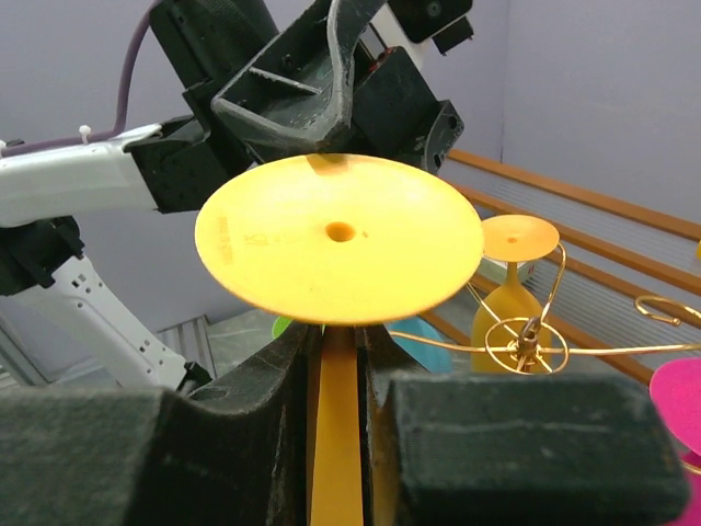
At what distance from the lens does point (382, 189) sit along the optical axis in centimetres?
12.9

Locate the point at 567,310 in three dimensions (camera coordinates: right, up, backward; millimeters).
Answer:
(279, -68, -572)

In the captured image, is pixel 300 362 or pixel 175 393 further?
pixel 300 362

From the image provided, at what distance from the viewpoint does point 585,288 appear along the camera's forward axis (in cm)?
59.1

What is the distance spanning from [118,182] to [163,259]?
1.548 ft

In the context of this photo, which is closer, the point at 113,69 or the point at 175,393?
the point at 175,393

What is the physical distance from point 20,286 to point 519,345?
45.5 centimetres

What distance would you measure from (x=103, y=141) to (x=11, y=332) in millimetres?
574

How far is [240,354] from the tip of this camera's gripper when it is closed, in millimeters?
679

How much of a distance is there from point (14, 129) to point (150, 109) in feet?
0.585

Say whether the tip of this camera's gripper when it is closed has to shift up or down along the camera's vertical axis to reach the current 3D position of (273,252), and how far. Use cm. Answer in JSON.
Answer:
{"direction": "up", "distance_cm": 1.9}

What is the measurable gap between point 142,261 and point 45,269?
1.127ft

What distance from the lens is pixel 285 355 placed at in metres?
0.096

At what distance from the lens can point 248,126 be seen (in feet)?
0.613

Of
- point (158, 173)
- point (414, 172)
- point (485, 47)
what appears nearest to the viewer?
point (414, 172)

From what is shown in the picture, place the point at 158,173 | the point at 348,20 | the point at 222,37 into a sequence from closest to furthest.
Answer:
the point at 348,20
the point at 222,37
the point at 158,173

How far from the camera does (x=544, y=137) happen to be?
33.63 inches

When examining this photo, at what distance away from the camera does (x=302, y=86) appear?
188mm

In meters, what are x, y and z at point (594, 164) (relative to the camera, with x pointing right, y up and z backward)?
(0.427, 0.172, -0.775)

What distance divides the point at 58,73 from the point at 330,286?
2.236 feet

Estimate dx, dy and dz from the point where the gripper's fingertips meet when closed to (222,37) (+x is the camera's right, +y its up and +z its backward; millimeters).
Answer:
(-76, 146, -99)

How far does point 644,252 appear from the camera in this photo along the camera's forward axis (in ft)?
1.424

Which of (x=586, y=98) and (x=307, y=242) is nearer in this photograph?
(x=307, y=242)

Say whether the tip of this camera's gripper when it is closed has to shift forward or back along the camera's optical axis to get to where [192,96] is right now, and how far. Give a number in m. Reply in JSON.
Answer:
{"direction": "forward", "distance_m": 0.119}

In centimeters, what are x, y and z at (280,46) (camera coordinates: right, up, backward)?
(-3.7, 10.0, -20.1)

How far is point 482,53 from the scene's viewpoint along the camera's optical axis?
83.3 cm

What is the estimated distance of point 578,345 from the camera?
20.48 inches
